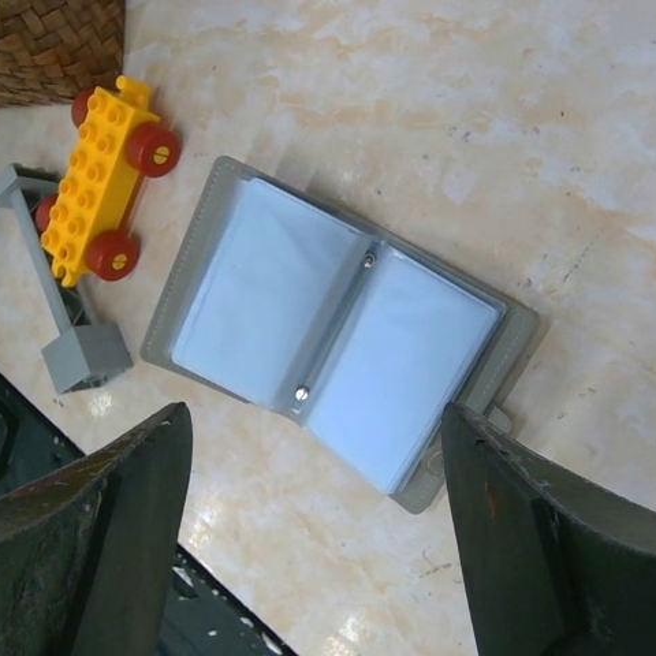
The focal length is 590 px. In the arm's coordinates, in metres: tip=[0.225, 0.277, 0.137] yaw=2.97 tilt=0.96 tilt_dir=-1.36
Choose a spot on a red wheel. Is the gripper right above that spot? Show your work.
Red wheel: pixel (152, 149)
Going straight down, the gripper lands at: (445, 379)
Gap right in the picture ≈ -0.154 m
Gap up in the picture ≈ 0.113 m
Picture right, in the arm's axes = (cos(yaw), sin(yaw)) = (cos(2.97), sin(2.97)) = (-0.985, 0.171)
Picture up, in the arm's axes = (-sin(yaw), cos(yaw)) = (-0.171, -0.985)
Move = gap right × picture right + gap up × picture up = -0.154 × (-0.985, 0.171) + 0.113 × (-0.171, -0.985) = (0.132, -0.138) m
New position = tip + move = (0.225, 0.277) + (0.132, -0.138) = (0.357, 0.139) m
Distance to move = √(0.132² + (-0.138)²) = 0.191 m
Lined up (within 0.02 m)? 0.191 ≥ 0.02, so no
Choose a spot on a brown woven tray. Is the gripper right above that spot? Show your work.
Brown woven tray: pixel (44, 64)
Going straight down, the gripper lands at: (445, 379)
Gap right in the picture ≈ -0.209 m
Gap up in the picture ≈ 0.161 m
Picture right, in the arm's axes = (cos(yaw), sin(yaw)) = (cos(2.97), sin(2.97)) = (-0.985, 0.171)
Picture up, in the arm's axes = (-sin(yaw), cos(yaw)) = (-0.171, -0.985)
Move = gap right × picture right + gap up × picture up = -0.209 × (-0.985, 0.171) + 0.161 × (-0.171, -0.985) = (0.178, -0.194) m
New position = tip + move = (0.225, 0.277) + (0.178, -0.194) = (0.403, 0.083) m
Distance to move = √(0.178² + (-0.194)²) = 0.263 m
Lined up (within 0.02 m)? 0.263 ≥ 0.02, so no
